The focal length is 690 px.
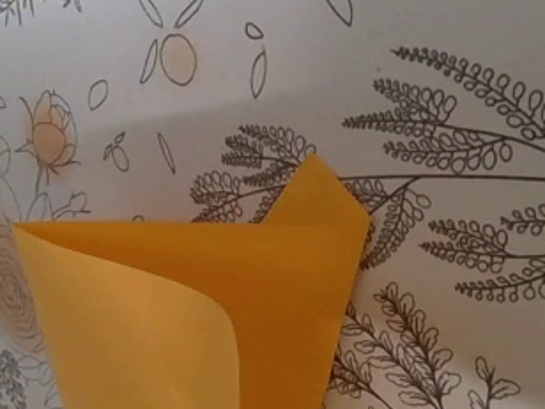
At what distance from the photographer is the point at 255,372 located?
0.113 m

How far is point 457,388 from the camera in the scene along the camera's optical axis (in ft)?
0.355

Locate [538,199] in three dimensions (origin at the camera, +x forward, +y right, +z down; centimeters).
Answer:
(9.3, 3.5, -0.1)

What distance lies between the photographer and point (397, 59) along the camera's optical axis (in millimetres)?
101

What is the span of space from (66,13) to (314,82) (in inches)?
2.46

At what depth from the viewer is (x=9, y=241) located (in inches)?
7.24

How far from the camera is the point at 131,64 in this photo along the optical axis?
135mm

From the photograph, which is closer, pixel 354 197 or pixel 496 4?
pixel 496 4

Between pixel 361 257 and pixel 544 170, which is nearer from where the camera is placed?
pixel 544 170

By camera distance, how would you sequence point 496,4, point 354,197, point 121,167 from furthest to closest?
point 121,167
point 354,197
point 496,4

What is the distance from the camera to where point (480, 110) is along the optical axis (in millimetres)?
95

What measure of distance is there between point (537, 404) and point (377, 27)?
5.9 centimetres

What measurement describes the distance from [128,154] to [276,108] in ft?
0.135

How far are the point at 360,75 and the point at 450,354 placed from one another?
4.5 centimetres

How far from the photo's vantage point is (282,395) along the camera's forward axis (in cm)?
11.8

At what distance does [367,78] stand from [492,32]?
1.9cm

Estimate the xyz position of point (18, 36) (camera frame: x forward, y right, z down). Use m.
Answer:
(0.156, -0.058, -0.038)

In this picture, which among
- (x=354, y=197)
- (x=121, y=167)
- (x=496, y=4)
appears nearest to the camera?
(x=496, y=4)

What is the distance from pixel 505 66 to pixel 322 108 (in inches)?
1.15

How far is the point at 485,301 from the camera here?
0.102 metres

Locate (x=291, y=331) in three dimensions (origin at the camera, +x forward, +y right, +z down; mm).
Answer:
(114, 3, 21)

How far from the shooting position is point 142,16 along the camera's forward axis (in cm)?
13.0
